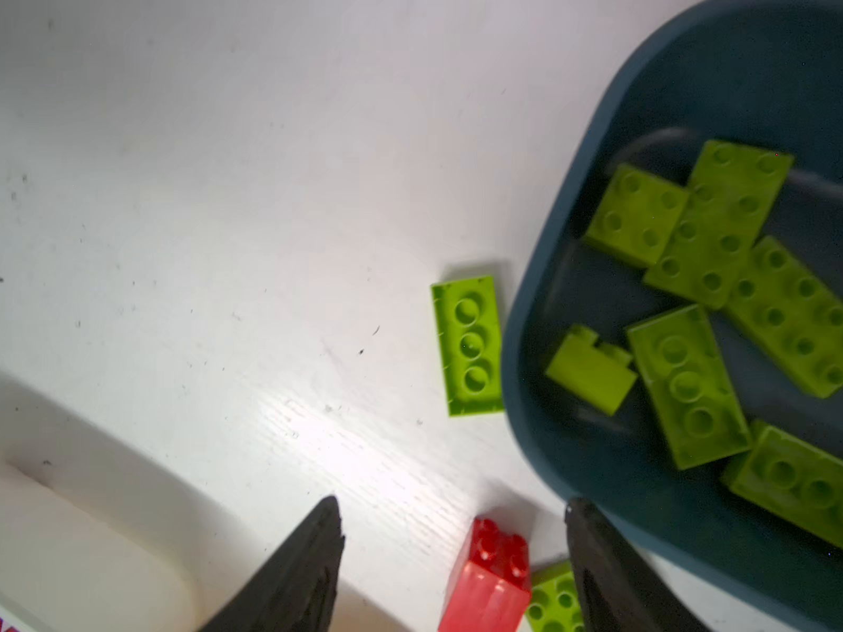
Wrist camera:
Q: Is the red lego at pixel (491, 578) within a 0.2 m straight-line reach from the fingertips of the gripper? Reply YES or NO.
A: YES
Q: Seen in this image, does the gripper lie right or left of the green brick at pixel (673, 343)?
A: left
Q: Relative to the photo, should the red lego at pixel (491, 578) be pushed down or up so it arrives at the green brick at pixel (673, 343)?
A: up
